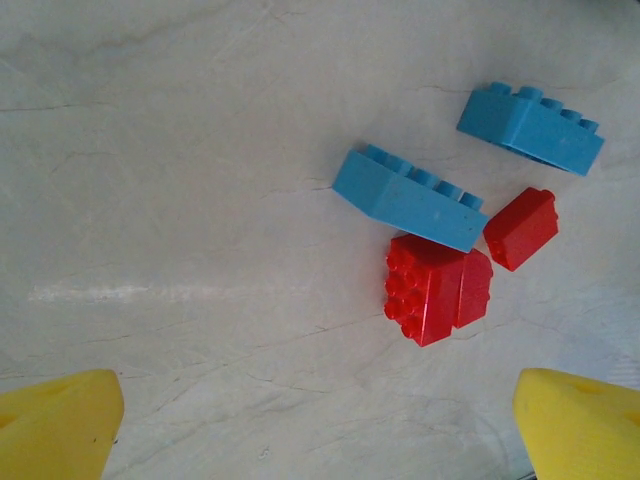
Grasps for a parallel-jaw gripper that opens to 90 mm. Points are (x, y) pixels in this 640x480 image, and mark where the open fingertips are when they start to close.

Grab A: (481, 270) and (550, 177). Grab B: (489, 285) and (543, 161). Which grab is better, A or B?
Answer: A

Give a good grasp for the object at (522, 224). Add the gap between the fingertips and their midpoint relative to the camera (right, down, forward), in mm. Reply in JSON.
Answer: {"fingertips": [[473, 273], [558, 175]], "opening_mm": 75, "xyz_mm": [120, -9, 232]}

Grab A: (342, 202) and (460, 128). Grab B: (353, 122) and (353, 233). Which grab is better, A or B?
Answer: B

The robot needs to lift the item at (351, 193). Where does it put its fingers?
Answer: [[359, 288], [481, 166]]

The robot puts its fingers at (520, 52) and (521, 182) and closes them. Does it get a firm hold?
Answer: Yes

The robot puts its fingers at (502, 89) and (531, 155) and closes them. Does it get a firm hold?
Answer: No

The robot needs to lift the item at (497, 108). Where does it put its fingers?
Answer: [[496, 170], [542, 76]]

